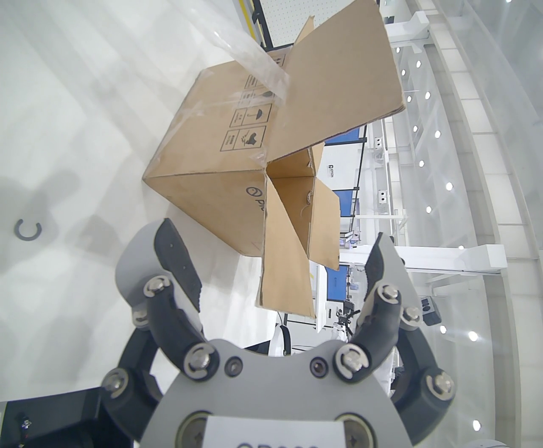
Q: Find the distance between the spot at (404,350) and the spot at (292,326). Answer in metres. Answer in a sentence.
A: Measured in 3D, the distance from the spot at (404,350) to the spot at (292,326) is 3.27 m.
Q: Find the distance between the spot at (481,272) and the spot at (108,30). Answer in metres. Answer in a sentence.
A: Measured in 3D, the distance from the spot at (481,272) to the spot at (108,30) is 6.83 m.
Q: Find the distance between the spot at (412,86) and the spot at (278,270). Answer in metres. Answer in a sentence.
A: Measured in 3D, the distance from the spot at (412,86) to the spot at (278,270) is 8.68 m.
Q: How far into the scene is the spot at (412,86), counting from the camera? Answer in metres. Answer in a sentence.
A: The picture puts the spot at (412,86) at a depth of 6.21 m.
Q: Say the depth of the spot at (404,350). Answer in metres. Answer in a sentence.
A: The z-distance from the camera to the spot at (404,350) is 0.08 m.
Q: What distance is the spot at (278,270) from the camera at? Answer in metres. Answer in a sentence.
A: From the lens, the spot at (278,270) is about 0.21 m away.
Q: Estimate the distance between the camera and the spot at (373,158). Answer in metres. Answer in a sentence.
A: Along the camera's viewing axis, the spot at (373,158) is 6.65 m out.
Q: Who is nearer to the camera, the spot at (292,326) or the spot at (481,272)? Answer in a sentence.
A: Between the spot at (292,326) and the spot at (481,272), the one more in the foreground is the spot at (292,326).
